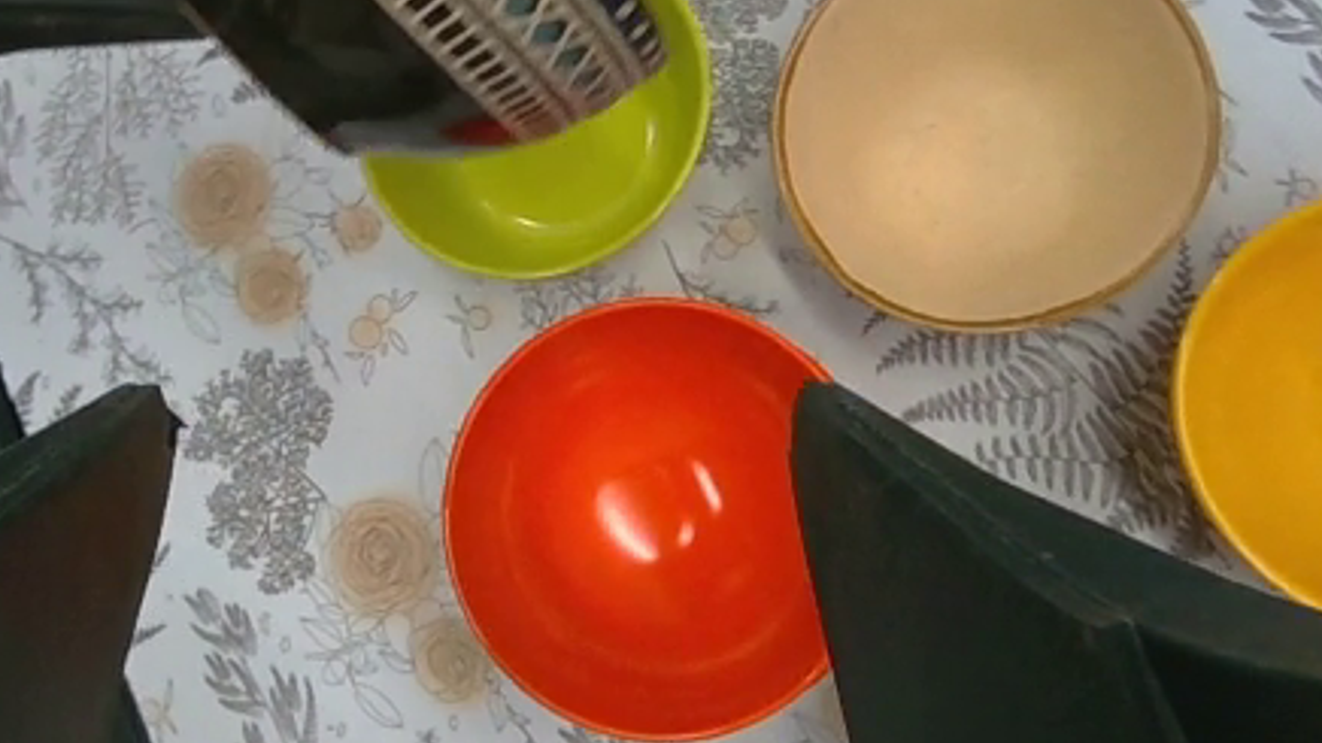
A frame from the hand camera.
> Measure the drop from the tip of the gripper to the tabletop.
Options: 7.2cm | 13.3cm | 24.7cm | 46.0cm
24.7cm
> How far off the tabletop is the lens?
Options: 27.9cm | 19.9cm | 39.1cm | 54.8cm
39.1cm
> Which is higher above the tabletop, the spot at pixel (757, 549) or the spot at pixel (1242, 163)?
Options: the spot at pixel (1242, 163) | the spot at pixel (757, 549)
the spot at pixel (757, 549)
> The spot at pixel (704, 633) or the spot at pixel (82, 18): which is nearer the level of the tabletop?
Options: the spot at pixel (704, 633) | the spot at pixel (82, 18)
the spot at pixel (704, 633)
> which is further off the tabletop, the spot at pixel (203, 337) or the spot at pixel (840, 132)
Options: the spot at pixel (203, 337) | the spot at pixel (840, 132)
the spot at pixel (840, 132)
